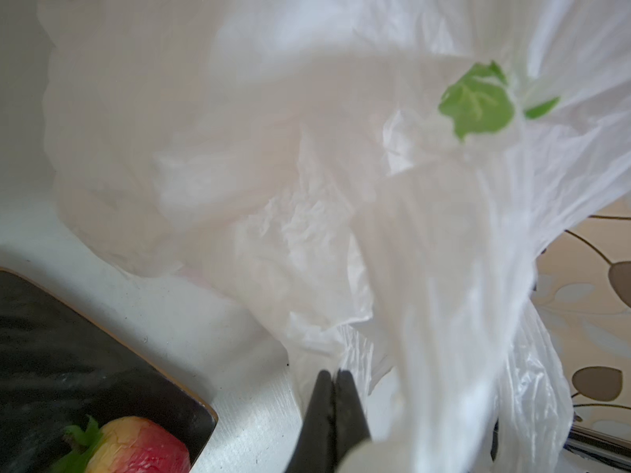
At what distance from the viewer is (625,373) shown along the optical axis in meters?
0.469

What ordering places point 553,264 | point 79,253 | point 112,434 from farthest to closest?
point 553,264, point 79,253, point 112,434

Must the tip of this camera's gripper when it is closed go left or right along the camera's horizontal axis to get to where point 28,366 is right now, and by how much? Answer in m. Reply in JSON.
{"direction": "left", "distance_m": 0.201}

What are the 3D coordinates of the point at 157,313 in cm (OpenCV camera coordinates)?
(-14.1, 6.5, 25.3)

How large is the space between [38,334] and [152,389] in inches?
3.32

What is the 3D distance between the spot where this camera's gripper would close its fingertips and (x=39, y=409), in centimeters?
23.0

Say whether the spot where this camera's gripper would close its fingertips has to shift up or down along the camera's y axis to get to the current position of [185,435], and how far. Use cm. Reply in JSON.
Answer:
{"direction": "down", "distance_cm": 10.7}

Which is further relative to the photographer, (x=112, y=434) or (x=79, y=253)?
(x=79, y=253)

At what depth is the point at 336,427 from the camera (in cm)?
6.9

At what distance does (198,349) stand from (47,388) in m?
0.099

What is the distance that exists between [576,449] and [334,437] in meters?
0.872

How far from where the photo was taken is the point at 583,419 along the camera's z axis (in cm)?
54.7

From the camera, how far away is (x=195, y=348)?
10.43 inches

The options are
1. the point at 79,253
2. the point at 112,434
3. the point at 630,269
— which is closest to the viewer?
the point at 112,434

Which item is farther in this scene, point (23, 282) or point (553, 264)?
point (553, 264)

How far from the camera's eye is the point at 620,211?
0.413 meters

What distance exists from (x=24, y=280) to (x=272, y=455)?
0.262 m

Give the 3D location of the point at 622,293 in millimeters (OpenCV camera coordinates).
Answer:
(565, 97, 440)

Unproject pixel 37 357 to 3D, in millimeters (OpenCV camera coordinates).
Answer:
(-191, 78, 200)

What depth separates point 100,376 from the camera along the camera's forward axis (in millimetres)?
215

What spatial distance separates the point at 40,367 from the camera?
200 mm

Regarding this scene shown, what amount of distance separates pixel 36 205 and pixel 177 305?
0.125 m

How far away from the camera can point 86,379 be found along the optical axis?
0.691ft

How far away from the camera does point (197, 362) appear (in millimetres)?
264

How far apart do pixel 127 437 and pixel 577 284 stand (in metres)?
0.719

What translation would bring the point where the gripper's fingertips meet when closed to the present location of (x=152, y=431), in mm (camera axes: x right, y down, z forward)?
(-126, 84, 112)

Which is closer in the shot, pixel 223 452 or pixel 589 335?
pixel 223 452
